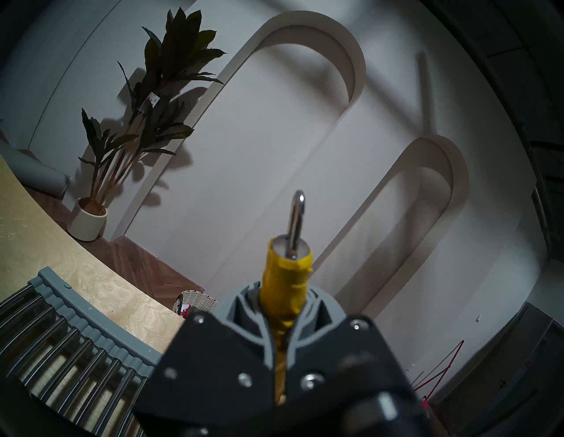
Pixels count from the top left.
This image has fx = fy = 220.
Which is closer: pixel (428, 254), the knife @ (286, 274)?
the knife @ (286, 274)

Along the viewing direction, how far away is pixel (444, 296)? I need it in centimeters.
174.5 centimeters

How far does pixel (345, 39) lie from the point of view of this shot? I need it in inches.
52.7 inches

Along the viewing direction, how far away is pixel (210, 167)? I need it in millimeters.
1542 millimeters

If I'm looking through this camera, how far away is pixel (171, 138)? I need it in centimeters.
125.1 centimeters

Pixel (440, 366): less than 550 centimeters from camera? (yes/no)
yes

